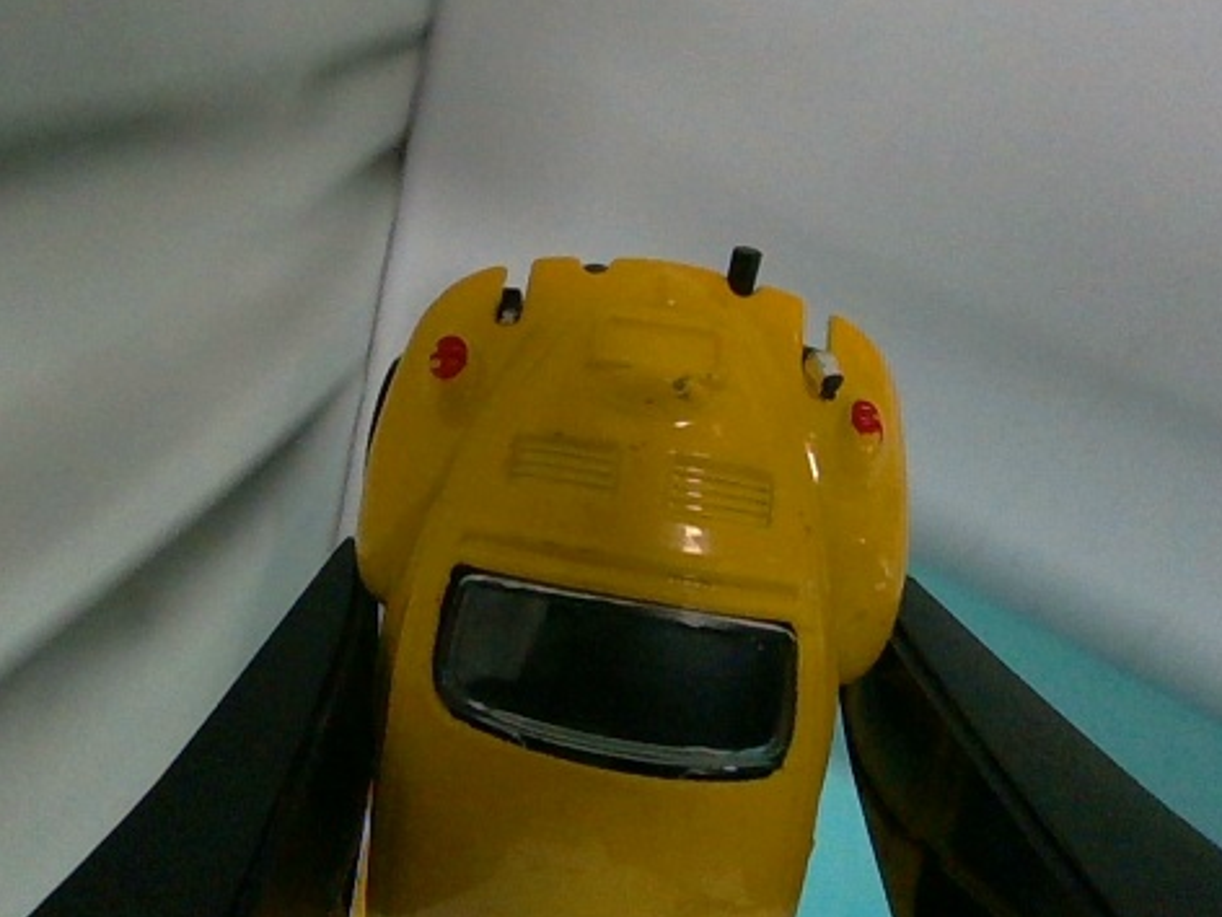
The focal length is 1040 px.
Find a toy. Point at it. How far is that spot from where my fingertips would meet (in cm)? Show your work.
Where the fingertips would meet: pixel (581, 551), depth ≈ 10.2 cm
Toy: pixel (633, 524), depth ≈ 7.1 cm
Ahead = object depth - fingertip depth = 7.1 - 10.2 = -3.1 cm
Right of the fingertips ≈ 0.1 cm
Down from the fingertips ≈ -0.8 cm
Distance = sqrt(ahead^2 + right^2 + down^2) = sqrt((-3.1)^2 + 0.1^2 + (-0.8)^2) = 3.2 cm
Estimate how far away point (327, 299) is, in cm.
31.1
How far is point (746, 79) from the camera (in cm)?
27.5
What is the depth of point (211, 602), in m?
0.30
